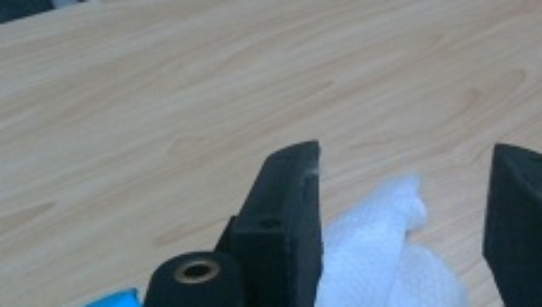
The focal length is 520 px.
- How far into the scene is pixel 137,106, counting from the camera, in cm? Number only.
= 34
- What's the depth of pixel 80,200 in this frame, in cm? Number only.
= 29
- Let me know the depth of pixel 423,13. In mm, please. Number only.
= 392
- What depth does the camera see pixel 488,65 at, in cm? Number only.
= 34
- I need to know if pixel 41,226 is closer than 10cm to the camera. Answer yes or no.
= No.
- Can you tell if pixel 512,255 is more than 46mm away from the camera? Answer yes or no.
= Yes.
